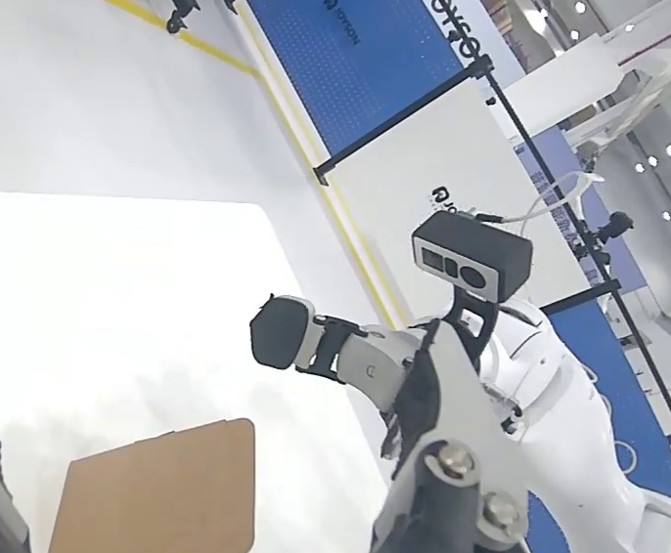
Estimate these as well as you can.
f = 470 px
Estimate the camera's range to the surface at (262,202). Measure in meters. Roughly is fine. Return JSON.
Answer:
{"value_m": 2.43}
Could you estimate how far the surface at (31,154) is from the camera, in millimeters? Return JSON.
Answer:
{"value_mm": 1193}
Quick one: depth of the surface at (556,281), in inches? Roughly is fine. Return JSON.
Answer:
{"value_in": 121}
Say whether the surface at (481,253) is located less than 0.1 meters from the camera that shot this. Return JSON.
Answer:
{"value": false}
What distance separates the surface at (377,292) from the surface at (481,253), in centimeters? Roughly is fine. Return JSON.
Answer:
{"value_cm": 303}
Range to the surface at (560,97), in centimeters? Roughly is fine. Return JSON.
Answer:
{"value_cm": 444}
